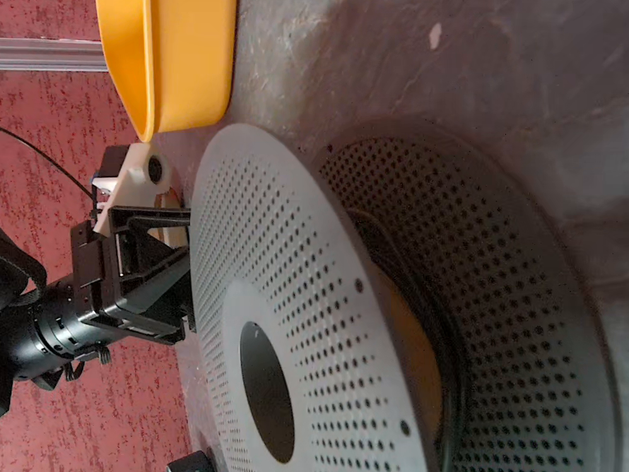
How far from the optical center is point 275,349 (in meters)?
0.140

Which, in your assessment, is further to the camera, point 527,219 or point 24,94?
point 24,94

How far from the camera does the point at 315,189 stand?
0.345ft

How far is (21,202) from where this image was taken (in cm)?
68.7

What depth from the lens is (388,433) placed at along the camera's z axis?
0.093 meters

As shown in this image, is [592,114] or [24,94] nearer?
[592,114]

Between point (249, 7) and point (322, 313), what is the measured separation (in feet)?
0.774

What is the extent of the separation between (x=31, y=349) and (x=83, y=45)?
24.43 inches

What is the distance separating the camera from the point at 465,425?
0.530 feet

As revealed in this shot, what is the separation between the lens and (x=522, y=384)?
142 mm

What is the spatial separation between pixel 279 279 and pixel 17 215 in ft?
2.410

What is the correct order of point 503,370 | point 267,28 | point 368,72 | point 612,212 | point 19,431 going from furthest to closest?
point 19,431 → point 267,28 → point 368,72 → point 503,370 → point 612,212

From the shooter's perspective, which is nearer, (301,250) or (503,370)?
(301,250)

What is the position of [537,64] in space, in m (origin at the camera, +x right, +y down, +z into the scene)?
(0.063, -0.045, 0.127)

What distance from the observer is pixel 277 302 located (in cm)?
13.3

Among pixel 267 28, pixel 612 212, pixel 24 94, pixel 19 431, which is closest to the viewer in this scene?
pixel 612 212

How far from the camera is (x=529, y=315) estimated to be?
0.444 feet

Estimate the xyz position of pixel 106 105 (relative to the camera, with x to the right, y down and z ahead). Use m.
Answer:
(-0.380, -0.219, 0.766)

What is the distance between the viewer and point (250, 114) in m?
0.307

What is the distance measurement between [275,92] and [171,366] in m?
0.649

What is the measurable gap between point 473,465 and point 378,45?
161 mm

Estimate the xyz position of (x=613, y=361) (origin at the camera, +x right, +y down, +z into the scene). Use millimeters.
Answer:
(81, 32, 119)

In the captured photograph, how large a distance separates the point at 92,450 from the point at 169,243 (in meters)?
0.596
